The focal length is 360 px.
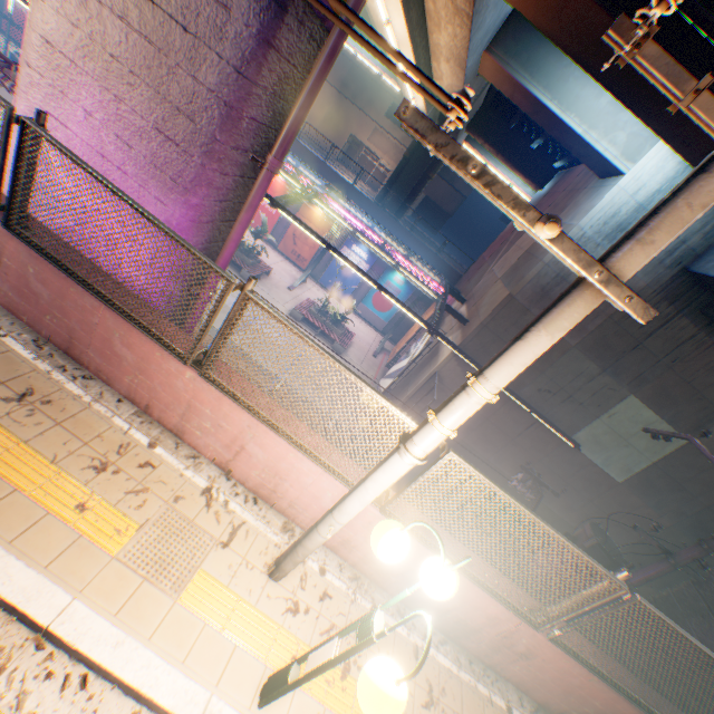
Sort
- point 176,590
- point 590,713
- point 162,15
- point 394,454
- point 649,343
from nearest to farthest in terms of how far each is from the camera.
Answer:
point 394,454 < point 176,590 < point 162,15 < point 590,713 < point 649,343

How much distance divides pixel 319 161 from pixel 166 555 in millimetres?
25785

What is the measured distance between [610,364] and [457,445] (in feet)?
22.6

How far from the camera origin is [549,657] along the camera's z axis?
437 cm

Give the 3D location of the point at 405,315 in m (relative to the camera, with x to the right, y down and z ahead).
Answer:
(3.46, -2.98, 25.45)

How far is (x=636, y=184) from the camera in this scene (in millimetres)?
11320

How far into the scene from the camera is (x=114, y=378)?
4273 millimetres

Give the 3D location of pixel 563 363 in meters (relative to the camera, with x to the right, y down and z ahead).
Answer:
(8.07, 0.24, 13.92)

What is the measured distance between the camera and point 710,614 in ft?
20.8

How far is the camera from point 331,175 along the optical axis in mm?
24422

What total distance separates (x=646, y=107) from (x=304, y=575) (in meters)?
11.0

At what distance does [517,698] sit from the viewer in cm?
463

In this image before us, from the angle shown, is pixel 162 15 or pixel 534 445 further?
pixel 534 445

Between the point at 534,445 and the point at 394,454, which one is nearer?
the point at 394,454

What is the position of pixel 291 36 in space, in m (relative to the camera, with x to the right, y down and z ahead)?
(-0.78, -3.83, 4.27)

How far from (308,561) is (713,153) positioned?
4.92m

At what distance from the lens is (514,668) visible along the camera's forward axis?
4590 mm

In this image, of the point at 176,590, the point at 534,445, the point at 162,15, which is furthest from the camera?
the point at 534,445

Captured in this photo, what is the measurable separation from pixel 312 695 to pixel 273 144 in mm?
6909

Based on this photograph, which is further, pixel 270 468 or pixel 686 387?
pixel 686 387

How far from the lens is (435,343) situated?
59.8ft

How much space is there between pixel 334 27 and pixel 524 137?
815 inches

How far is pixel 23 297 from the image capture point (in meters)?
4.11
